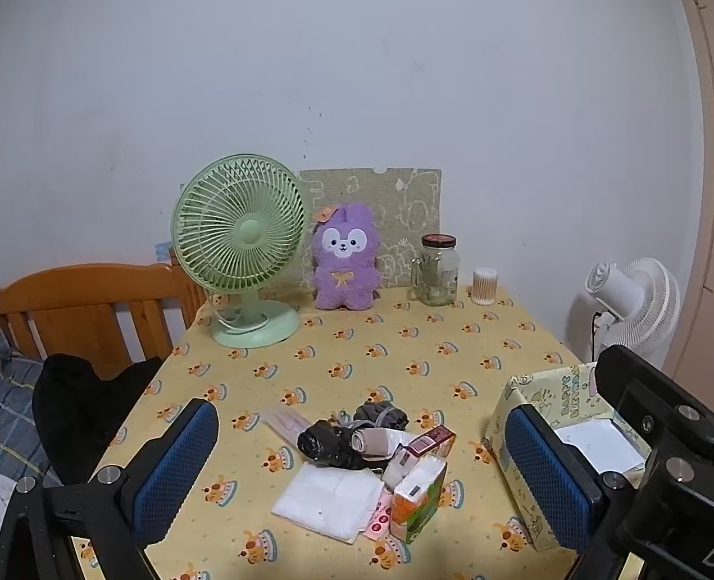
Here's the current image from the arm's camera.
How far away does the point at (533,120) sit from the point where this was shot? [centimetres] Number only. 69.3
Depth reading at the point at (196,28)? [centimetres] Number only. 55.8
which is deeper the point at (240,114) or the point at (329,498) point at (240,114)
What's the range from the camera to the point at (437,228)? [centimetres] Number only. 78.3
